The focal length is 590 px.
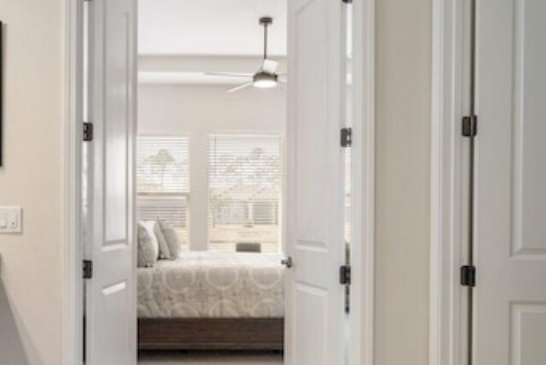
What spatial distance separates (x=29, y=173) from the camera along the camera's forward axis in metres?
2.52

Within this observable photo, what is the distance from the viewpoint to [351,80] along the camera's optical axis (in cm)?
270

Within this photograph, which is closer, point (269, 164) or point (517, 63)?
point (517, 63)

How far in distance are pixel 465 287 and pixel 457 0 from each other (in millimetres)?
1207

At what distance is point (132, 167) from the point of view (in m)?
3.19

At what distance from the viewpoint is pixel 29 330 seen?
2.49 meters

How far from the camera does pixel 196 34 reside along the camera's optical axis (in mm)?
6214

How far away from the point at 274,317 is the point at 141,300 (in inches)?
41.9

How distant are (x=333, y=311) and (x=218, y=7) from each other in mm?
3458

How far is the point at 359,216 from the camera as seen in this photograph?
104 inches

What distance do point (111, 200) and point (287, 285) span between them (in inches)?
41.6

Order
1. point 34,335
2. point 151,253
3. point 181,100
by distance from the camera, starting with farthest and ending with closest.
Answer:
point 181,100 → point 151,253 → point 34,335

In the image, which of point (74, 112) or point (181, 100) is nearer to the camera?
point (74, 112)

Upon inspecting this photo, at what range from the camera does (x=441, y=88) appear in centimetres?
260

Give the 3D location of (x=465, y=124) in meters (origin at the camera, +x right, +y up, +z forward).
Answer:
(0.80, 0.24, 2.57)

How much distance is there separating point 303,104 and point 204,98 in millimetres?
4857

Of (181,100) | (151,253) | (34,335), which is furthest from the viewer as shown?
(181,100)

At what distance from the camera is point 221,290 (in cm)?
466

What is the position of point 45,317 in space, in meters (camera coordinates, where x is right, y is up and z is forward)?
(-1.00, -0.59, 2.50)

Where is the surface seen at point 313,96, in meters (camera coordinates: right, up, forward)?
(0.20, 0.43, 3.03)

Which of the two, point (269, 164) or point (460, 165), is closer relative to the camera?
point (460, 165)

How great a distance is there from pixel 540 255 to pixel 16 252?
222 cm

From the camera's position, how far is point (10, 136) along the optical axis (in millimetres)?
2515
